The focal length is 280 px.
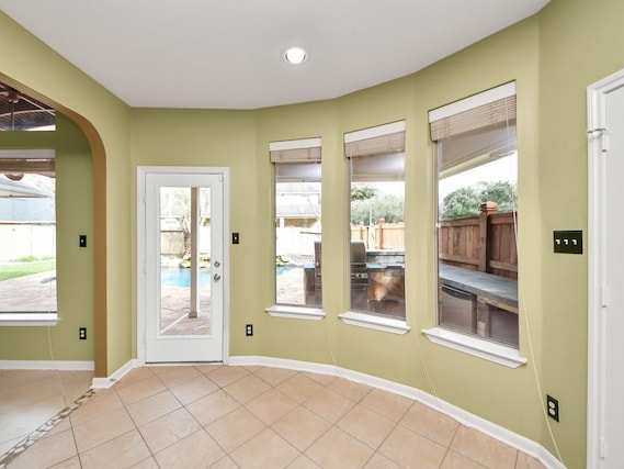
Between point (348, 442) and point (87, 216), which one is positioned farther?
point (87, 216)

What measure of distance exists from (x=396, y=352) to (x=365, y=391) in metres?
0.43

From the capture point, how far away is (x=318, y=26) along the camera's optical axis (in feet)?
5.57

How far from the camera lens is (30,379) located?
7.96 ft

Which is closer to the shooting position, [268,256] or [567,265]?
[567,265]

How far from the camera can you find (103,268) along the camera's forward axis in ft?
7.73

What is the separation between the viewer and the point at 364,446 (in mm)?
1779

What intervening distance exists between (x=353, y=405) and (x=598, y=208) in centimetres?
195

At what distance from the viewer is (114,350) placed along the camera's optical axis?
8.08 ft

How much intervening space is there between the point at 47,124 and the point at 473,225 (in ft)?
13.1

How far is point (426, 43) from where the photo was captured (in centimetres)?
188

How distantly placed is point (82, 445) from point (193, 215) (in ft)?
6.17

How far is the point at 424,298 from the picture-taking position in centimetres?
222

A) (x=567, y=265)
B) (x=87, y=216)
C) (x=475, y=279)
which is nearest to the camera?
(x=567, y=265)

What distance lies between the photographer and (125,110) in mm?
2613

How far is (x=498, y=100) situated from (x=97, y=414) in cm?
354

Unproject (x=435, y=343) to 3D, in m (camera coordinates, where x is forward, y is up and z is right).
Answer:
(2.14, -0.81, 0.92)

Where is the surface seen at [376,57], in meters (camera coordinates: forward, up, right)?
(2.02, 1.25, 0.45)

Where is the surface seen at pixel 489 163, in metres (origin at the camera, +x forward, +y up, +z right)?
(1.97, 0.48, 1.20)

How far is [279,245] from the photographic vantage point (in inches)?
113

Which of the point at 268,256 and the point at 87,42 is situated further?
the point at 268,256

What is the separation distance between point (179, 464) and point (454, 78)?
3.04m

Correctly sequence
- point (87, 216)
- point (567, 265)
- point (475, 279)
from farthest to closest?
point (87, 216), point (475, 279), point (567, 265)
